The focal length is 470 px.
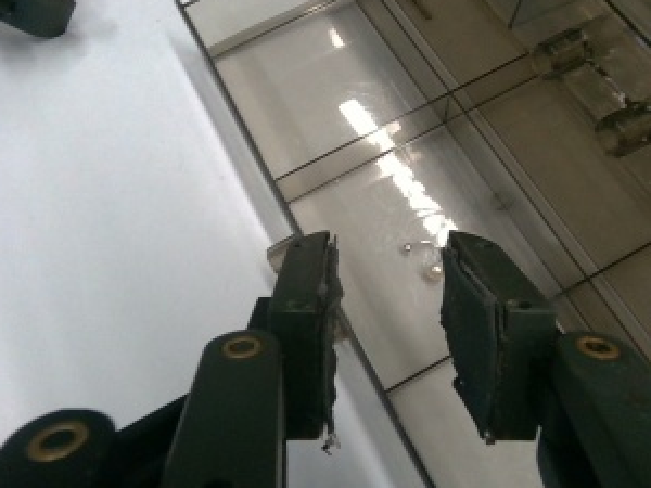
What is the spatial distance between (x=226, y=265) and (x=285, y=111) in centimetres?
6.3

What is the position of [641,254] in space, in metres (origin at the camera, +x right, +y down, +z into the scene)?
(0.103, 0.004, 0.148)

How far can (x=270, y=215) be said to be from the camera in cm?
16.6

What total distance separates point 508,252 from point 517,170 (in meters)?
0.031

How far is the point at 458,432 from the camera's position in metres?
0.137

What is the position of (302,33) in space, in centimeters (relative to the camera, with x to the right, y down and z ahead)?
(-0.9, -8.5, 19.1)

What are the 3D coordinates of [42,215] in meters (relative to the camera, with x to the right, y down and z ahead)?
(-0.102, -0.010, 0.175)

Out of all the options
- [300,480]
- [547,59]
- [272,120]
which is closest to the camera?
[547,59]

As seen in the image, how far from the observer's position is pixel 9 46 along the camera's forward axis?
0.670 feet

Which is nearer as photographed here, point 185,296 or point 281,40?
point 185,296

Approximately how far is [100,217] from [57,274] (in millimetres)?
24

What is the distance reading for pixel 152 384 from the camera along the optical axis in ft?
0.495

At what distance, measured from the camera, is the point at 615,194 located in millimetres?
155

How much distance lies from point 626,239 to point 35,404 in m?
0.198

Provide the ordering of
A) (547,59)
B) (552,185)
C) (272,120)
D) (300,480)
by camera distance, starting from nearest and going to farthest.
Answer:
(547,59), (300,480), (552,185), (272,120)

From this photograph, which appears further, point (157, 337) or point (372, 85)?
point (372, 85)

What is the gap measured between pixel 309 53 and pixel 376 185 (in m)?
0.065

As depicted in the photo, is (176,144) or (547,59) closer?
(547,59)

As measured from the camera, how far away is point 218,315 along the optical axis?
15.6 centimetres

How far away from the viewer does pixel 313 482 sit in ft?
0.448

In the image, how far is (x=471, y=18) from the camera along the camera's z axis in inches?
7.29

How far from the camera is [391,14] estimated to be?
19.0cm

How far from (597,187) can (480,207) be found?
0.134ft
